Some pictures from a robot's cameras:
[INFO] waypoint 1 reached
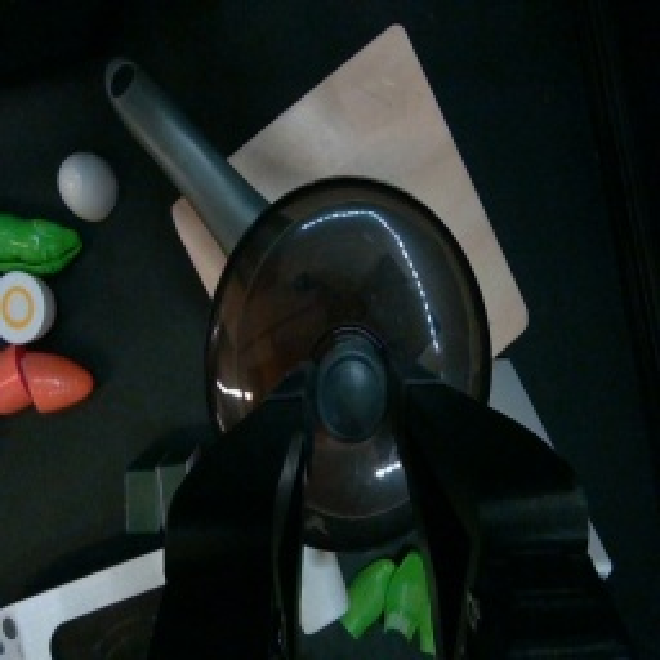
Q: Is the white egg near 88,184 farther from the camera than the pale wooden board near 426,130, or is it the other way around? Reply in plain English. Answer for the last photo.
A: The white egg.
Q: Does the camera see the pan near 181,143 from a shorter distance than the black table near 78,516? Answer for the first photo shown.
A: yes
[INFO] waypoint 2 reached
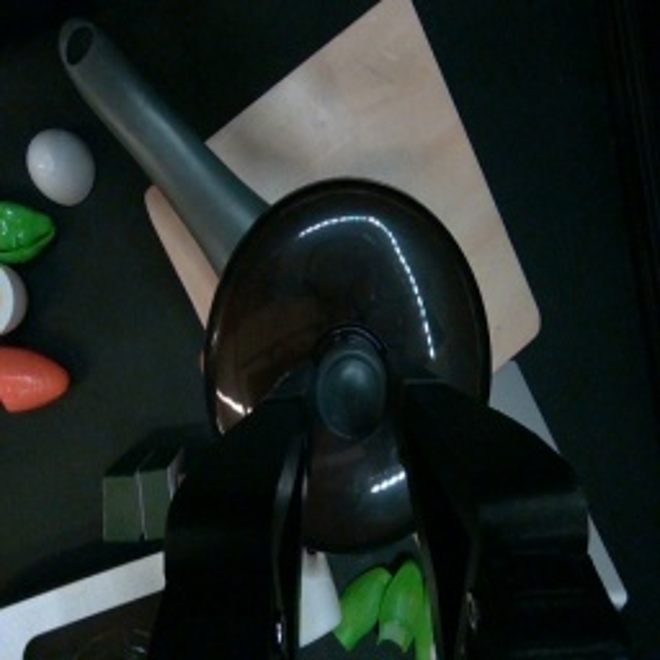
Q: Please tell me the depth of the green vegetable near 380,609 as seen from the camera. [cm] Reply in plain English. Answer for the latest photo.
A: Close to 32.3 cm.
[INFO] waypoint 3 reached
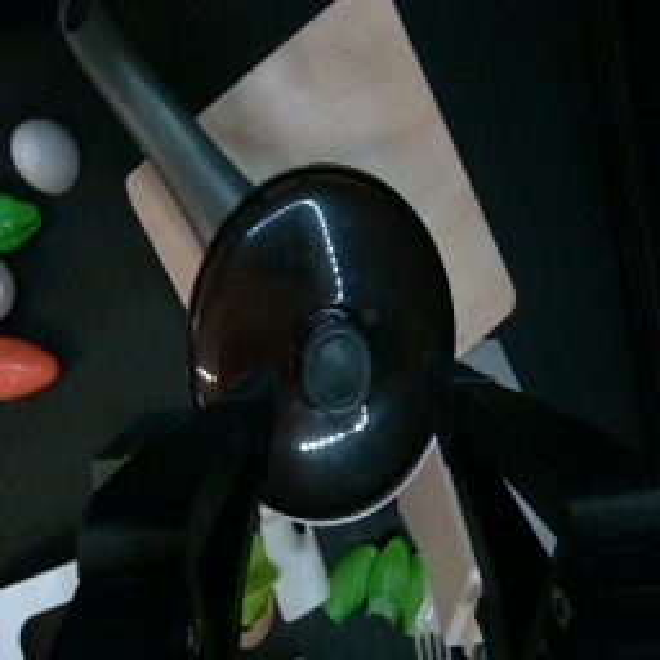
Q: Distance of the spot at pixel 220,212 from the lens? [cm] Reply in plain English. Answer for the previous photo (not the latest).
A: Somewhere near 16.6 cm.
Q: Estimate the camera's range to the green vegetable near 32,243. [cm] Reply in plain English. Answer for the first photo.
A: The depth is 29.6 cm.
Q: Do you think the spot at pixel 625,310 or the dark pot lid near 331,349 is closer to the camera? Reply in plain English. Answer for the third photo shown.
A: The dark pot lid near 331,349, by the look of it.
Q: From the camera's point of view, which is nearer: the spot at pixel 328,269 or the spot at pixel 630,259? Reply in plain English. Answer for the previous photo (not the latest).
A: The spot at pixel 328,269, I think.
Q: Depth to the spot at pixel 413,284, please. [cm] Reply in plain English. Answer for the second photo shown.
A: Roughly 14.9 cm.
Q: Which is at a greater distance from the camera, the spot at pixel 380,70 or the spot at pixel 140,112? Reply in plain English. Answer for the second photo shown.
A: My answer is the spot at pixel 380,70.
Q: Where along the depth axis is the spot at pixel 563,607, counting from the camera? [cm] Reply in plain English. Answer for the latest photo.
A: Approximately 7.4 cm.
